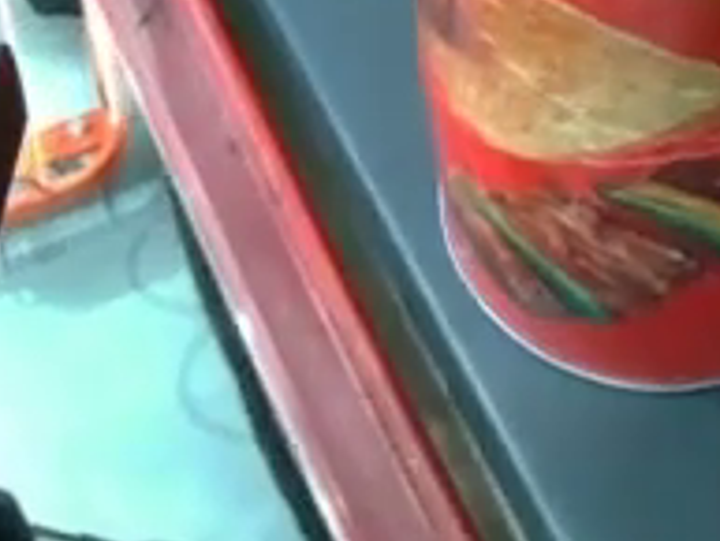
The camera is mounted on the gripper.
Q1. At what distance from the camera does pixel <304, 255> appear? Answer in centimeters. Leave out the unit.
A1. 20.0

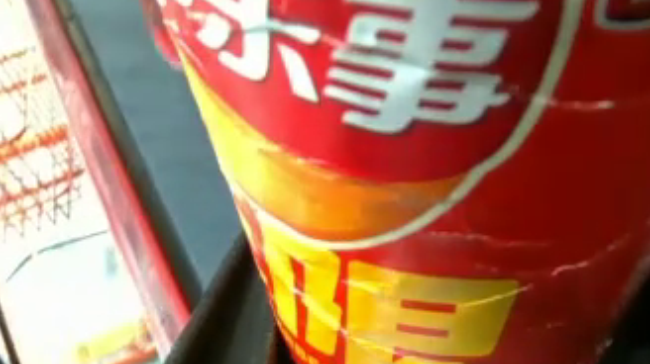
Q2. At what distance from the camera does pixel <98, 133> appear? Answer in centimeters. Leave out the unit.
A2. 31.3

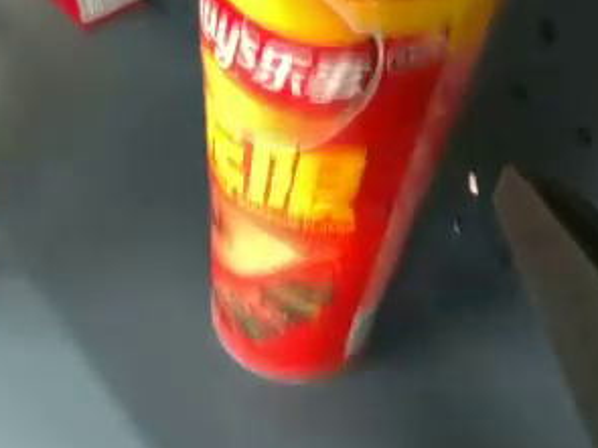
Q3. At what distance from the camera does pixel <292, 51> appear? Answer in centimeters. Leave out the unit.
A3. 13.5

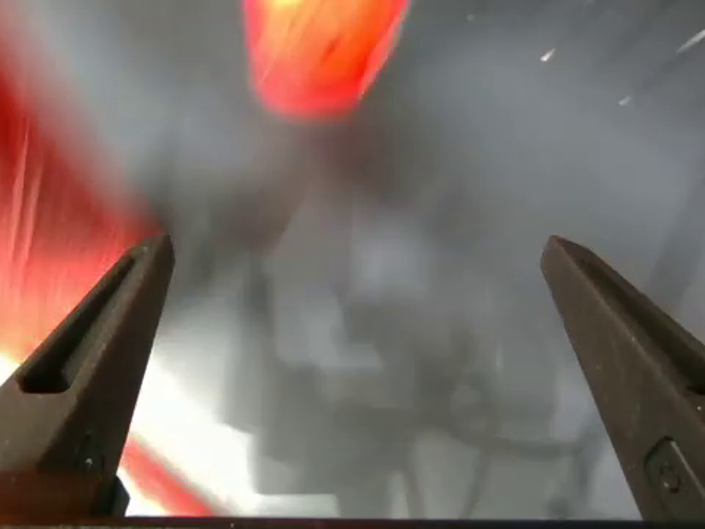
Q4. At what distance from the camera does pixel <564, 78> appear? Answer in centimeters. Leave out the unit.
A4. 30.5

